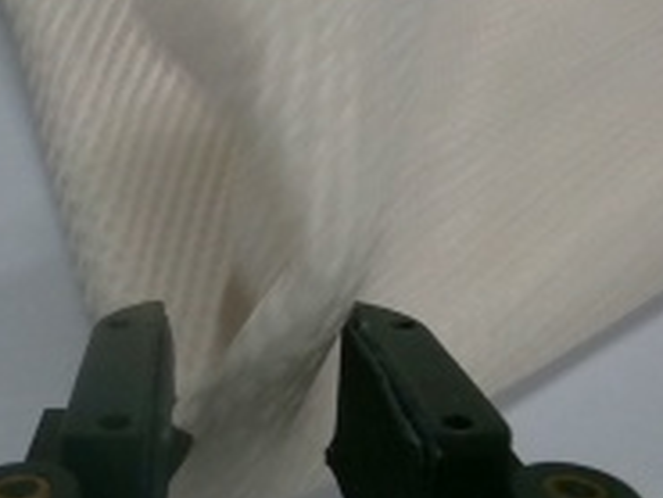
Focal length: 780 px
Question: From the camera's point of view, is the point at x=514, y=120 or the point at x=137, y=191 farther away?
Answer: point at x=514, y=120

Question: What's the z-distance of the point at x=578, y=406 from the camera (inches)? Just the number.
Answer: 8.6

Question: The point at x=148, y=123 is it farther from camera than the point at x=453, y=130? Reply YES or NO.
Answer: NO

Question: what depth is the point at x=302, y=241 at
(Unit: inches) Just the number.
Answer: 4.7

